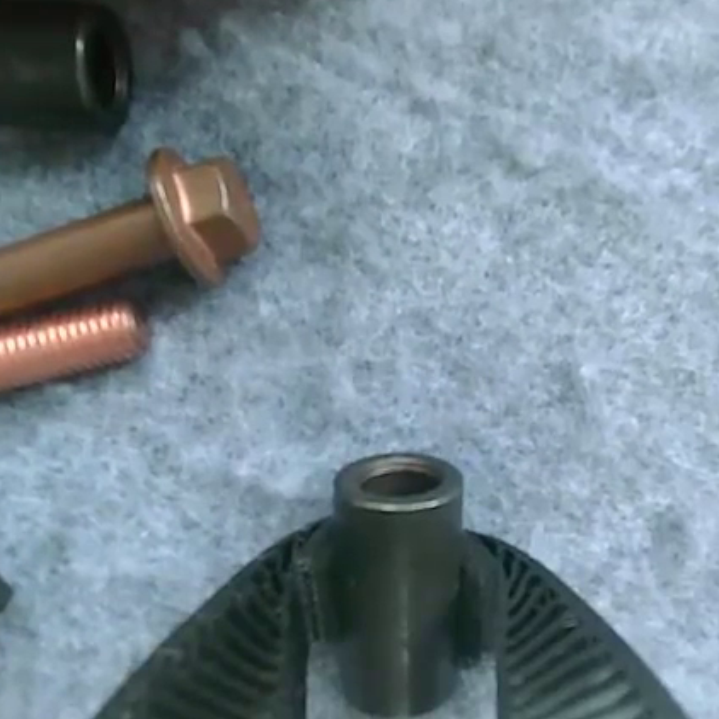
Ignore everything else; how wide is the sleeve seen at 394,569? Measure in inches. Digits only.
0.9
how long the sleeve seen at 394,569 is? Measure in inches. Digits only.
1.5
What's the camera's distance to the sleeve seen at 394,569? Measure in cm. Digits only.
10.5
